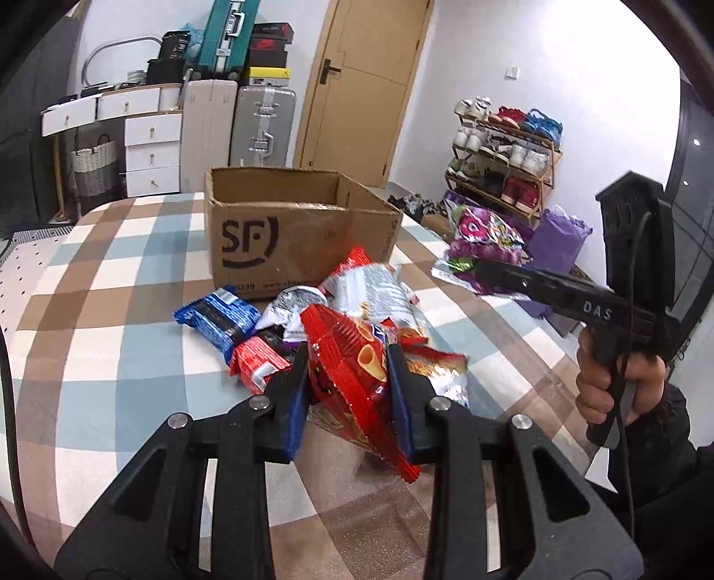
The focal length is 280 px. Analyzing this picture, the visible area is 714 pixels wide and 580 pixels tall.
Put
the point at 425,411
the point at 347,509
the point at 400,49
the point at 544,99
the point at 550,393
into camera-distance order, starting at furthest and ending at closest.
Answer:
the point at 400,49
the point at 544,99
the point at 550,393
the point at 347,509
the point at 425,411

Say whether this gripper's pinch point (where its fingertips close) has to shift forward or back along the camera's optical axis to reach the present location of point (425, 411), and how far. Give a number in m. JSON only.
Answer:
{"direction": "back", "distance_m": 0.057}

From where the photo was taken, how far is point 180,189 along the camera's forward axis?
158.1cm

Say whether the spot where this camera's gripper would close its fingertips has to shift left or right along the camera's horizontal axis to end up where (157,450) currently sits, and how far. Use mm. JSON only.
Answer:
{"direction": "left", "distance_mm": 51}

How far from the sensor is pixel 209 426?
0.07 meters

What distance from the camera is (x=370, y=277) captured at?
8.93 inches

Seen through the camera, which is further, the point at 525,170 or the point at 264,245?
the point at 525,170

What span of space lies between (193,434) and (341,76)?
111.50 inches

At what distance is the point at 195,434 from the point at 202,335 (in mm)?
223

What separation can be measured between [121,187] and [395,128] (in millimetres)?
2703

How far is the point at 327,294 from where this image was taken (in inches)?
10.27

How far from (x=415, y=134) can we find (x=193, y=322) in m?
3.05

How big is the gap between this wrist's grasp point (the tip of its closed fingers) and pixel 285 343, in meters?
0.10

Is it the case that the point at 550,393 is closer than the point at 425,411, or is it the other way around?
the point at 425,411

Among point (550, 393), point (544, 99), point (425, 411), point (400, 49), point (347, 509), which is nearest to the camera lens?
point (425, 411)

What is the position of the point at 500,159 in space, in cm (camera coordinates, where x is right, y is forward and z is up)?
(96.1, 144.6, 77.5)

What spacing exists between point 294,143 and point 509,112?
1.88m

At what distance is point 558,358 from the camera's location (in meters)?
0.34

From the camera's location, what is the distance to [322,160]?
100.67 inches

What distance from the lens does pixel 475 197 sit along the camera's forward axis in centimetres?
187.2

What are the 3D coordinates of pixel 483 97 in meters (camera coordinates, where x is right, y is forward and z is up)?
(0.964, 1.478, 1.313)

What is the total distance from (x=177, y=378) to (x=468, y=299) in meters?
0.39

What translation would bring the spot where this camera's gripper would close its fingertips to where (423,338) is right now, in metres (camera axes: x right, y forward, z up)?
(0.057, 0.075, -0.010)

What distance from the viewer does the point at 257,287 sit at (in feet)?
1.03

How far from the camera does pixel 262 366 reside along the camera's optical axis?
0.20m

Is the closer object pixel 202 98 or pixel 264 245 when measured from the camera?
pixel 264 245

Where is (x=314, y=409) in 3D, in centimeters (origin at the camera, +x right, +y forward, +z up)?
(-1.5, 10.7, -5.5)
